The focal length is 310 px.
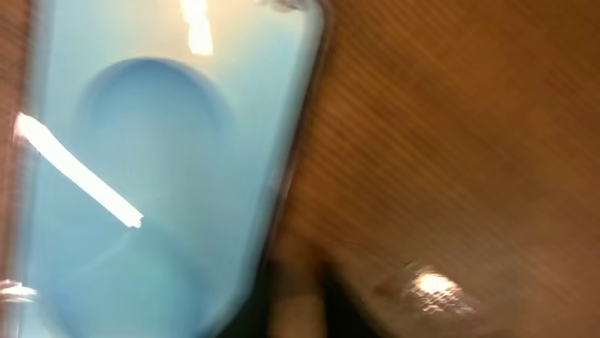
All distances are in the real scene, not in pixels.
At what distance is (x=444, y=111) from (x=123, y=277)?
113 millimetres

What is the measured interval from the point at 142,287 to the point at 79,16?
8.2 cm

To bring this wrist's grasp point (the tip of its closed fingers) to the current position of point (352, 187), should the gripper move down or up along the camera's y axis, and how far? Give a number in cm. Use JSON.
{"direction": "up", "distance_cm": 2.8}

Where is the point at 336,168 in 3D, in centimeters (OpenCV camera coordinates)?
(1.1, 0.0, 9.2)

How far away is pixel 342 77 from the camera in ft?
0.283

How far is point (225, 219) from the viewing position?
94 millimetres

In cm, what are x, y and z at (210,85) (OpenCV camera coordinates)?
(-2.6, -2.4, 8.7)

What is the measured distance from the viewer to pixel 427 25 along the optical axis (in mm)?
84

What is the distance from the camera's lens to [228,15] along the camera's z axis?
0.083 meters

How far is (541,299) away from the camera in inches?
3.99

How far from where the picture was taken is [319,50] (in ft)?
0.278

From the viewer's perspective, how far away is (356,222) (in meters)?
0.095

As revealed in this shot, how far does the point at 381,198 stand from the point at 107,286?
93 millimetres

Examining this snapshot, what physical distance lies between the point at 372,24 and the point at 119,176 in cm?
8.6

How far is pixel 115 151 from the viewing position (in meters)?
0.090

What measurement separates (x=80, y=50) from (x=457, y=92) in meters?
0.108

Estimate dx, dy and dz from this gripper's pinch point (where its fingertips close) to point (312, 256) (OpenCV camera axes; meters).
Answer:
(0.005, -0.006, 0.002)

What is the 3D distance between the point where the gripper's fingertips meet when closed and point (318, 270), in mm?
7

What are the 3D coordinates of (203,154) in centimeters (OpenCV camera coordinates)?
(-2.9, -0.5, 9.1)

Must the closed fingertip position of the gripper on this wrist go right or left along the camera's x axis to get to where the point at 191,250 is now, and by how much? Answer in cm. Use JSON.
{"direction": "left", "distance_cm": 3.3}

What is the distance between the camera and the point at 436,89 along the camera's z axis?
87 mm
